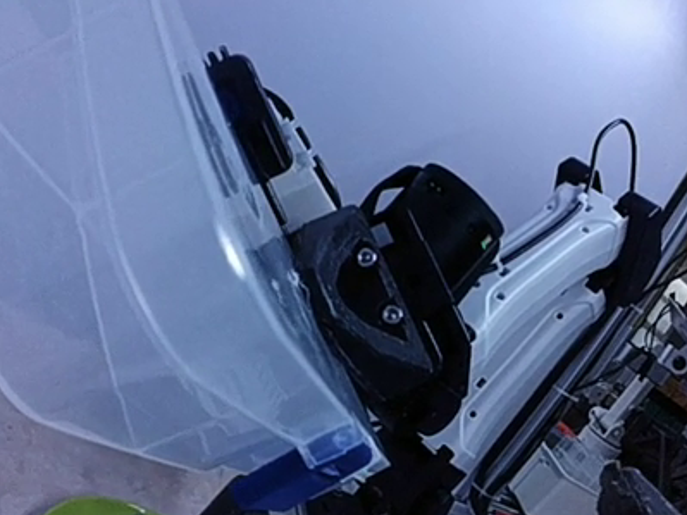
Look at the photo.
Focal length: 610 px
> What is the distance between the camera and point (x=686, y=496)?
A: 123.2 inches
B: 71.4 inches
A
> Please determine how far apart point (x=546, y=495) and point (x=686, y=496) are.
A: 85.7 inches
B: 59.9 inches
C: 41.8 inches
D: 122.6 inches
D
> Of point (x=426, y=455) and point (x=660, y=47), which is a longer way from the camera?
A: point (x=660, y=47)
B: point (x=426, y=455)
A
